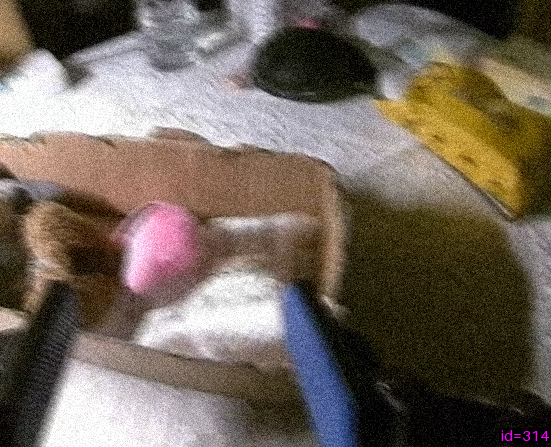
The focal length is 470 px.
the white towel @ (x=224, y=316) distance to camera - 19.8 centimetres
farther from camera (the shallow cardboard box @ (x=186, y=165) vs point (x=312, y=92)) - point (x=312, y=92)
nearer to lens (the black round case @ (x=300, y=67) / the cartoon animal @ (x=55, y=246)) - the cartoon animal
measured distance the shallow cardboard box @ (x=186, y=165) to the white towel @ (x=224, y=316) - 11.5 centimetres
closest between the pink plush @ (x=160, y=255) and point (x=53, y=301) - point (x=53, y=301)
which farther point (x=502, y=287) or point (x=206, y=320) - point (x=502, y=287)
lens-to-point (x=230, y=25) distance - 51.4 centimetres
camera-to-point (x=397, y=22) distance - 44.7 centimetres
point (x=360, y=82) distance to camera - 42.3 centimetres
